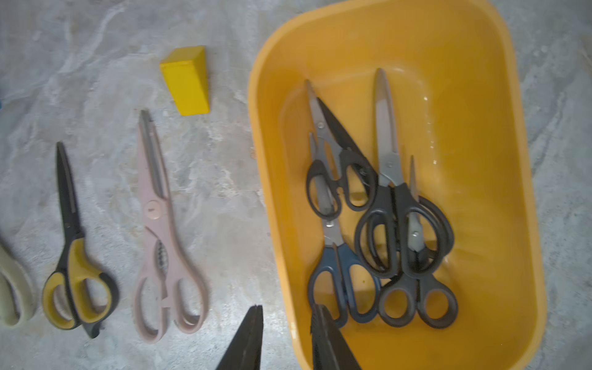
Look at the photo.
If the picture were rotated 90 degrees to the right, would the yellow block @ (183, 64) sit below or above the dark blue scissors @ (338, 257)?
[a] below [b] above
b

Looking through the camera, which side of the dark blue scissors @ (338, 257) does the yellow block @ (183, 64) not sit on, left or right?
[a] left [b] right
b

